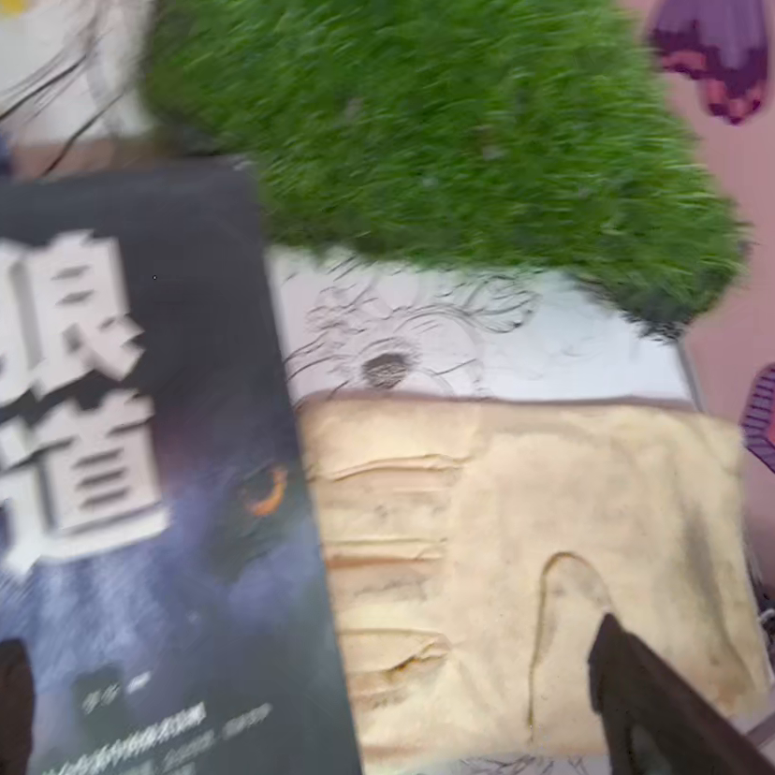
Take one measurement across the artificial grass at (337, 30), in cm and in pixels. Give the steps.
Real size ≈ 20.3 cm
Edges: (157, 16), (646, 55)
Apparent size = sqrt((646 - 157)^2 + (55 - 16)^2) = 491 px
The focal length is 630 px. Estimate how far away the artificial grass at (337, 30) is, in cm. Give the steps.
Distance from the camera = focal length * real size / apparent size = 630 * 20.3 / 491 = 26.0 cm
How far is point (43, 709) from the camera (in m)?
0.18
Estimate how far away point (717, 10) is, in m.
0.34
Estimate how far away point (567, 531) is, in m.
0.29
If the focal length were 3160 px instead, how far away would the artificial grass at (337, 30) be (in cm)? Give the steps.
Distance from the camera = focal length * real size / apparent size = 3160 * 20.3 / 491 = 130.6 cm
